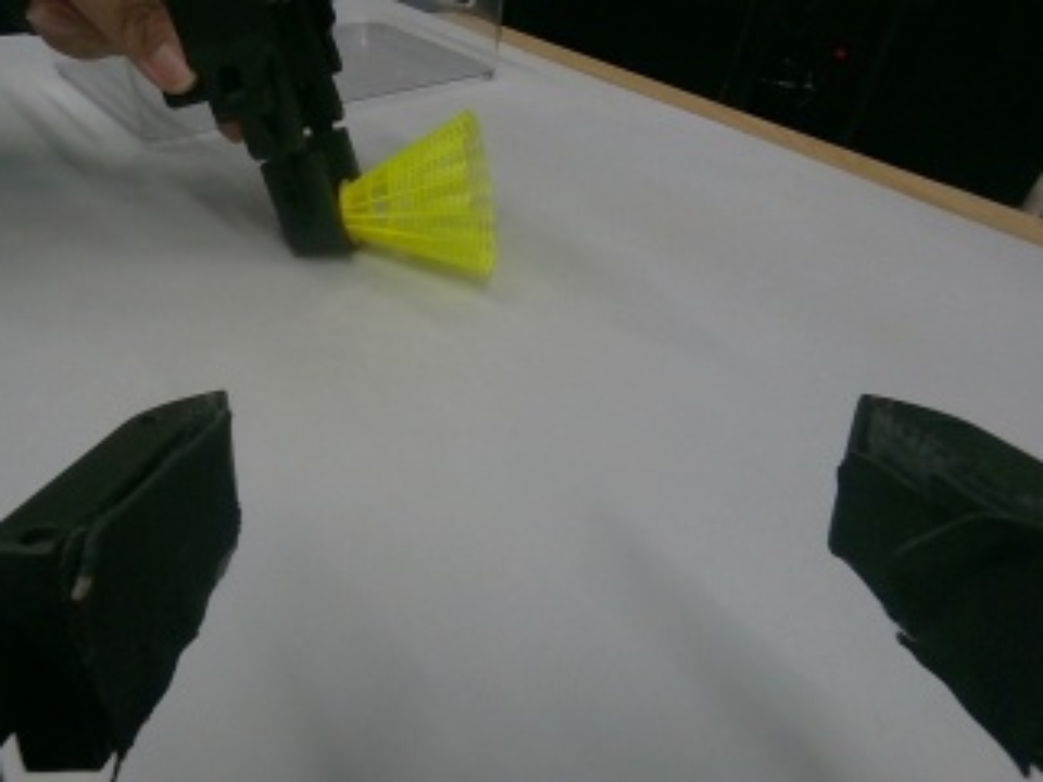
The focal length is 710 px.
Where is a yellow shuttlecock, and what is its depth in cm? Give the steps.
Position in the image: (418, 203)
Endpoints: (340, 206), (489, 192)
Size in pixels = sqrt((489 - 340)^2 + (206 - 192)^2) = 150 px
Actual size ≈ 6.2 cm
Distance from the camera = focal length * actual size / size in pixels = 710 * 6.2 / 150 = 29.3 cm
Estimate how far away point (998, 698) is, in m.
0.067
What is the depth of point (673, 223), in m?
0.345
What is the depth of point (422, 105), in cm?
44.3
